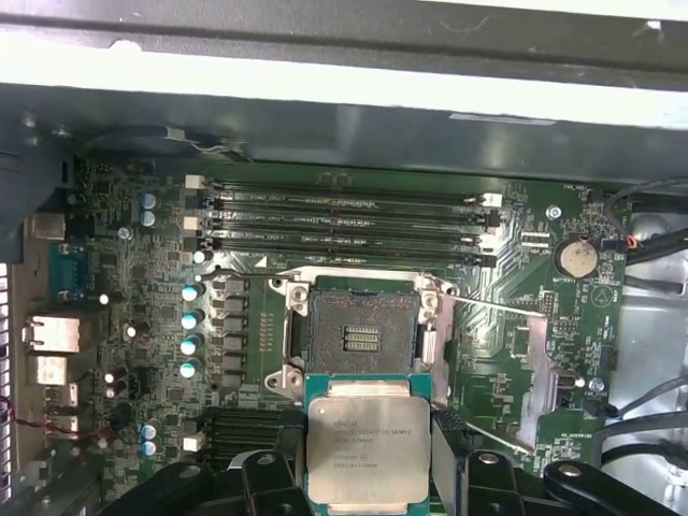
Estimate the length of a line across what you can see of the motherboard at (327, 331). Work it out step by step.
Actual size ≈ 28.8 cm
Opposite edges: (98, 331), (616, 331)
Size in the image = 616 − 98 = 518 px
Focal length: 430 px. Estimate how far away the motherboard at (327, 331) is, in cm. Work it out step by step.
Distance = focal length × actual size ÷ size in the image = 430 × 28.8 ÷ 518 = 23.9 cm
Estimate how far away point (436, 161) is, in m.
0.21
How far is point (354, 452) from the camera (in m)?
0.14
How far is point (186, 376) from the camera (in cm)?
22.8
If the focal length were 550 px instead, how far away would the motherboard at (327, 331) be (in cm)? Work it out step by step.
Distance = focal length × actual size ÷ size in the image = 550 × 28.8 ÷ 518 = 30.6 cm
